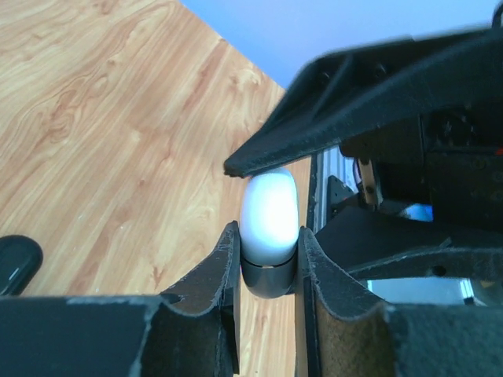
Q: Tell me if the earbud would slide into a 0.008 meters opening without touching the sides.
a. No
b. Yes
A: a
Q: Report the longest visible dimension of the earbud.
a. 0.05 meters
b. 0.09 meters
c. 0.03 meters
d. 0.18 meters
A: a
